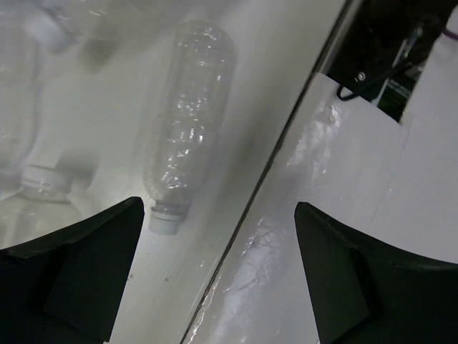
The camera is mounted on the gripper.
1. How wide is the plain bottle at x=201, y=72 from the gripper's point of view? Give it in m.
About 0.064 m.
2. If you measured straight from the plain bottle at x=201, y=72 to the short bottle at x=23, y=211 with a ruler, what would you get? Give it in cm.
Around 24.5 cm.
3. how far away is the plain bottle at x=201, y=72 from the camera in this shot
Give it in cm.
It's about 32.6 cm away.
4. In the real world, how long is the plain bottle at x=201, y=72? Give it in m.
close to 0.249 m
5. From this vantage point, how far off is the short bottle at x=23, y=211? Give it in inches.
Maybe 11.5 in.
